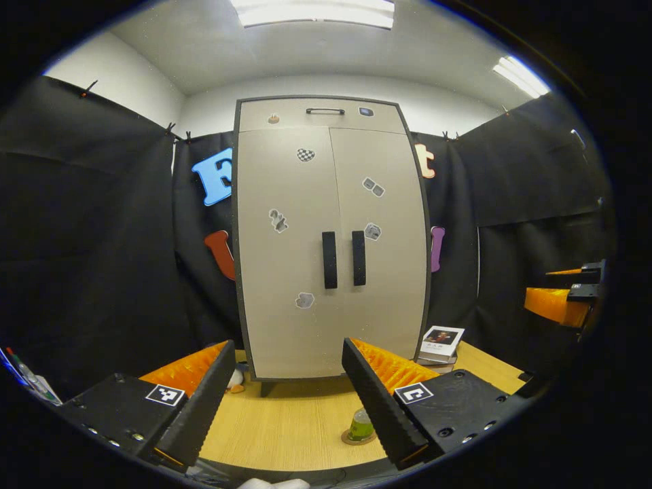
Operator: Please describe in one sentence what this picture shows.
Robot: The picture is a wide-angle view of a pale two-door cabinet with stickers on its front, standing on a light wooden surface in front of dark curtains decorated with large letters, with gripper jaws in the foreground.
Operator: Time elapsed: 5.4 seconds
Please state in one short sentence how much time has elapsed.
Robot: The elapsed time is 5.4 seconds.
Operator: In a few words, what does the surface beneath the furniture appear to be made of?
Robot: Light-coloured wood
Operator: How far is the cabinet at column 330, row 238 from where the picture was taken?
Robot: 498 millimetres
Operator: From the camera, how far is the spot at pixel column 257, row 180?
Robot: 496 millimetres
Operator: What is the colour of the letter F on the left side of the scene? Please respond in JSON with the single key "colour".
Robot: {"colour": "blue"}
